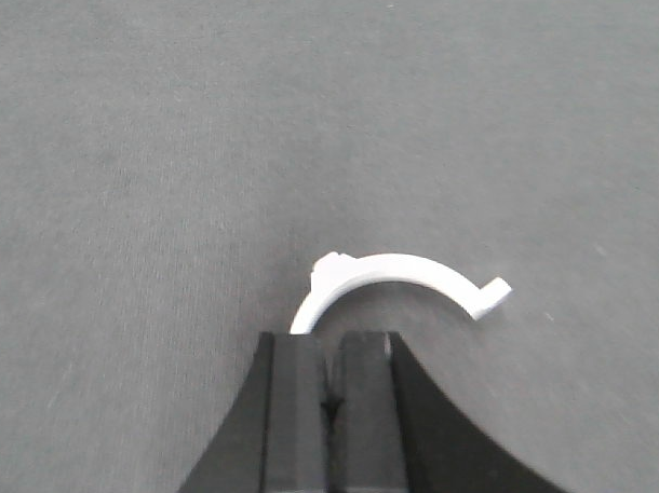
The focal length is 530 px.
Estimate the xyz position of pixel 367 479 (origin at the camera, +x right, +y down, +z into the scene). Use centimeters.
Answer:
(0.6, 3.4, 7.9)

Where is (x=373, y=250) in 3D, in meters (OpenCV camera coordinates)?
(0.027, 0.003, 0.333)

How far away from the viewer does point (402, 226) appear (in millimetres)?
340

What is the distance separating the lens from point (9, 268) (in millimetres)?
333

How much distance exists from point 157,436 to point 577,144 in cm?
32.0

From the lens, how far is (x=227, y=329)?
0.314m

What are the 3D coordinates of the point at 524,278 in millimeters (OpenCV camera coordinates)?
(117, 19, 324)

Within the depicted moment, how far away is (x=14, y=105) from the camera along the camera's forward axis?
0.387m

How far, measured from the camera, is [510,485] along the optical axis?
7.0cm

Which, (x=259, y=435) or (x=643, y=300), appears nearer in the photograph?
(x=259, y=435)

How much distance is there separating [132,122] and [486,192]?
0.822 feet

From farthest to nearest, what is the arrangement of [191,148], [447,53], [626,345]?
1. [447,53]
2. [191,148]
3. [626,345]

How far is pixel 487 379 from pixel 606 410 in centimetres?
6.3

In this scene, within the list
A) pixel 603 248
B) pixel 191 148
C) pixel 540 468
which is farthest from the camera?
pixel 191 148

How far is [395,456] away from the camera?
3.26 inches

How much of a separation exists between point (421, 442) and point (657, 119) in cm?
38.0

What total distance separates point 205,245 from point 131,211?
2.23 inches

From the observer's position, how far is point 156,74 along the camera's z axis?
0.396 m

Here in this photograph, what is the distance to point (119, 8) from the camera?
0.426 metres

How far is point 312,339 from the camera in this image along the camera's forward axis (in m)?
0.111

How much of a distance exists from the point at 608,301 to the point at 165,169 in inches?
11.43

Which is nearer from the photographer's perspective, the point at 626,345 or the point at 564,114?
the point at 626,345

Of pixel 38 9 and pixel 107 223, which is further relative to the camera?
pixel 38 9
